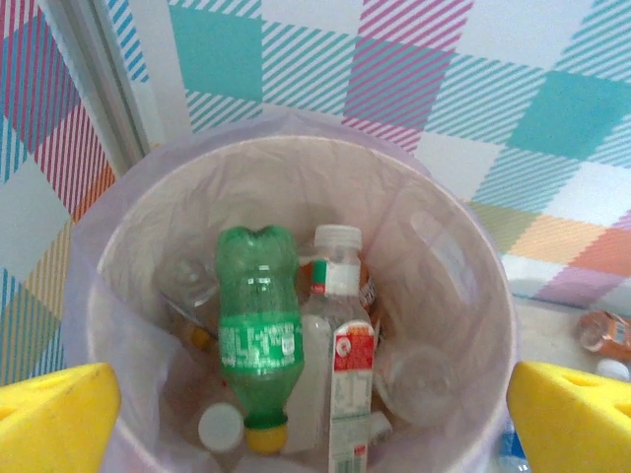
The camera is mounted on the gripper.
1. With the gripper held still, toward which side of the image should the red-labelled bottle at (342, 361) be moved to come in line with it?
left
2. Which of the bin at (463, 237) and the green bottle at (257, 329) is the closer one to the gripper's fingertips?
the green bottle
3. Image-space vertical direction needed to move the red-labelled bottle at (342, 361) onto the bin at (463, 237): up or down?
up
